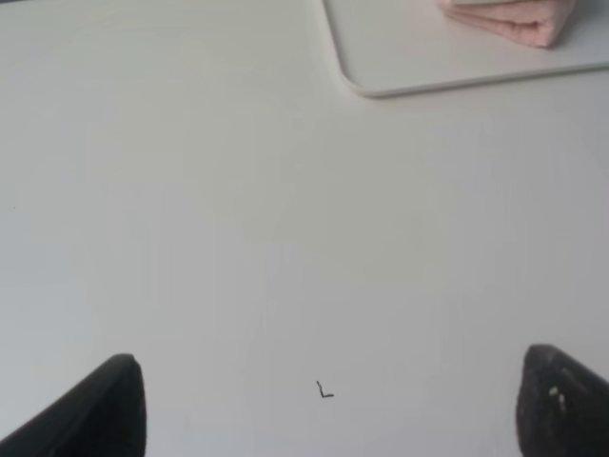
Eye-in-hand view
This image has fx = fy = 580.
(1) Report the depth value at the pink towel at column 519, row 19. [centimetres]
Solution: The pink towel at column 519, row 19 sits about 54.2 centimetres away.
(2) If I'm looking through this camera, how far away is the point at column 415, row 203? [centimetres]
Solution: About 47.2 centimetres.
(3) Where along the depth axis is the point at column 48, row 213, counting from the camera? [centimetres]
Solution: Maybe 46.0 centimetres.
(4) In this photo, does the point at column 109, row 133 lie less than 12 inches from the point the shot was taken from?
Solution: no
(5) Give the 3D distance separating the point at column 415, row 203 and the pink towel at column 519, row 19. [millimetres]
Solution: I'd say 216 millimetres.
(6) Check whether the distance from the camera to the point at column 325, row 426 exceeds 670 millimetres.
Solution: no
